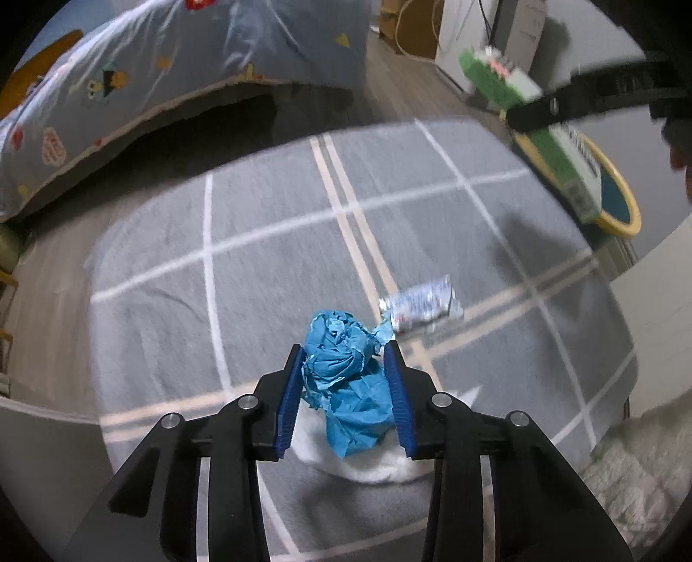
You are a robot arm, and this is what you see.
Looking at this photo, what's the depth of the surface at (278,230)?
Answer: around 211 mm
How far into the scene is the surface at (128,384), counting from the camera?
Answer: around 150 mm
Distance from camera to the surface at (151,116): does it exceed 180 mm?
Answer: yes
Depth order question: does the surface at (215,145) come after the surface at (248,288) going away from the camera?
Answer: yes
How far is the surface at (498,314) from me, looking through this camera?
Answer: around 180 mm
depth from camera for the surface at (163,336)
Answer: around 170 mm
